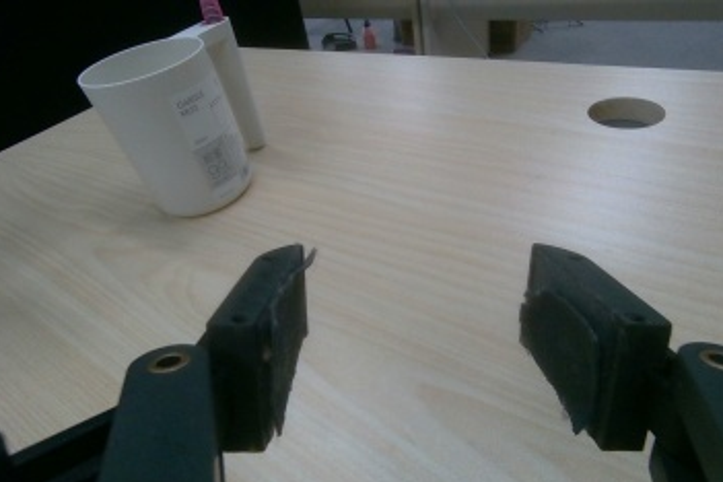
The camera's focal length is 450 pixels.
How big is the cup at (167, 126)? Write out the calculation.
Real size: about 11.7 cm
Edges: (134, 48), (204, 212)
Size in the image = sqrt((204 - 134)^2 + (212 - 48)^2) = 178 px
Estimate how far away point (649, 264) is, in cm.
21.4
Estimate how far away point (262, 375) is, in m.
0.072
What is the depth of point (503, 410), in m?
0.173
